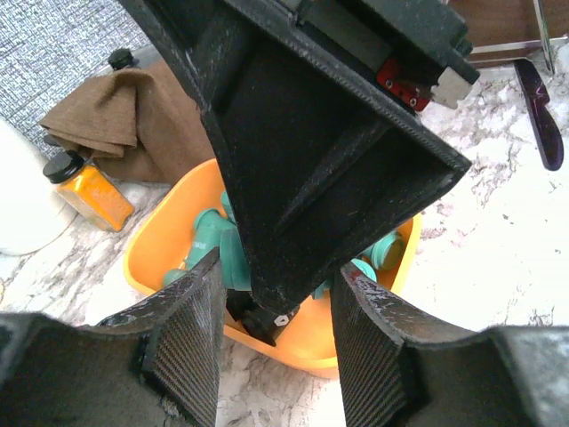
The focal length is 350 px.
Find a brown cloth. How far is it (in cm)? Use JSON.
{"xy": [131, 119], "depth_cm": 39.3}
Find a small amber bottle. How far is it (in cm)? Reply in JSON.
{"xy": [82, 184], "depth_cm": 39.5}
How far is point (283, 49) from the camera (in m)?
0.081
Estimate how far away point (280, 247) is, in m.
0.111
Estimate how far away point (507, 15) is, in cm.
38.1
